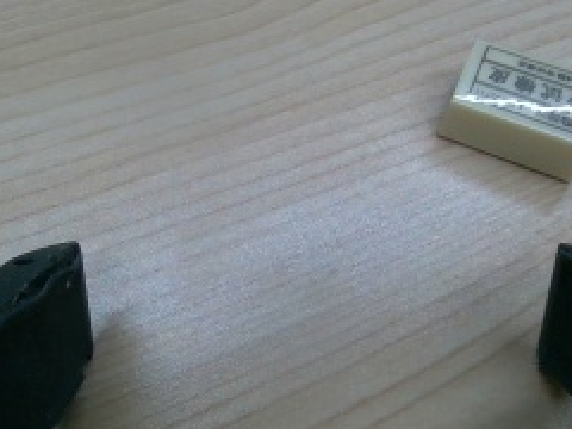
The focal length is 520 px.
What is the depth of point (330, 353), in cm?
10.0
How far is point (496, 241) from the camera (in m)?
0.111
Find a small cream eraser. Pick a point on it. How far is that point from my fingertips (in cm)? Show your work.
Where the fingertips would meet: at (306, 273), depth: about 11.4 cm
Small cream eraser: at (527, 108), depth: about 11.2 cm
Forward = object depth - fingertip depth = 11.2 - 11.4 = -0.2 cm
Right of the fingertips: about 4.8 cm
Down from the fingertips: about -3.6 cm
Straight-line distance = sqrt(forward^2 + right^2 + down^2) = sqrt((-0.2)^2 + 4.8^2 + (-3.6)^2) = 6.0 cm
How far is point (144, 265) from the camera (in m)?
0.109
